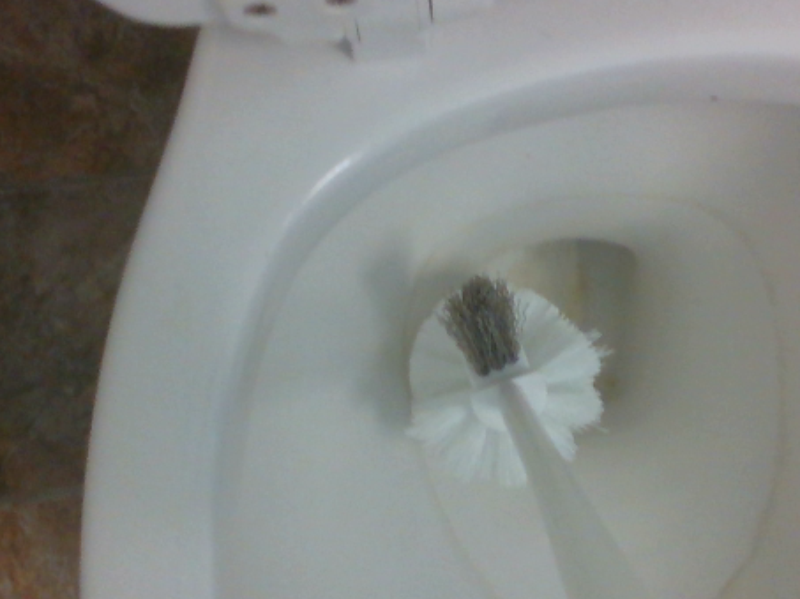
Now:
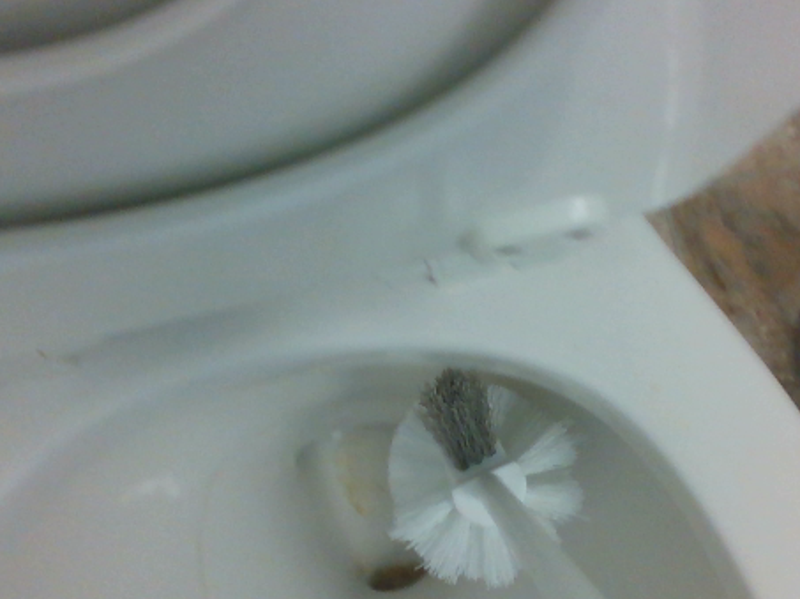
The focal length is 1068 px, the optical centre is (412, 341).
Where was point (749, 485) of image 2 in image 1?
out of view
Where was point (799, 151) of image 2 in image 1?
out of view
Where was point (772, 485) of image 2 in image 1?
out of view
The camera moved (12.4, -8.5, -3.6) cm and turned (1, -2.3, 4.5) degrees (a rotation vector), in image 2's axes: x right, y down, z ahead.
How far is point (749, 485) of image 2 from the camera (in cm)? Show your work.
Same point in image 1: out of view, so can't triangulate
Estimated depth ≈ 33.5 cm
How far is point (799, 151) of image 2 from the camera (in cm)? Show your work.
Same point in image 1: out of view, so can't triangulate
Estimated depth ≈ 71.1 cm
